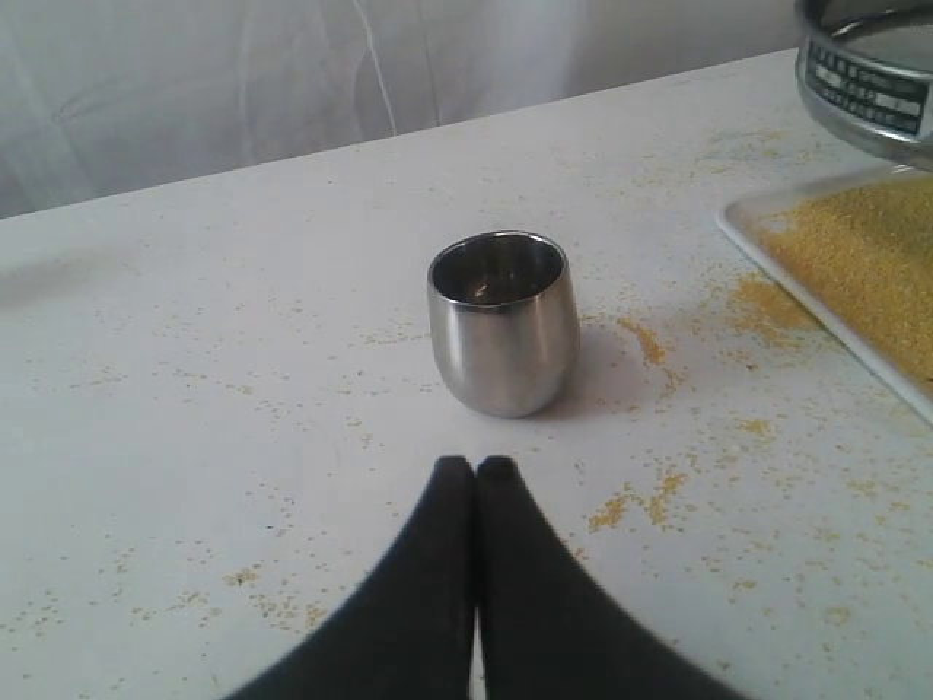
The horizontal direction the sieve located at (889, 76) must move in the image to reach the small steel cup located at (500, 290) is left.
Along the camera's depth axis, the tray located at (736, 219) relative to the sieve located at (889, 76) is farther.
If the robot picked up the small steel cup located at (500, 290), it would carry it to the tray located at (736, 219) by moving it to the right in the frame.
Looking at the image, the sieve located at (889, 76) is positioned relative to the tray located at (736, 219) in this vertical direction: up.
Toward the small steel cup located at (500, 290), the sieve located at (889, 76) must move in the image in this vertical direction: down.
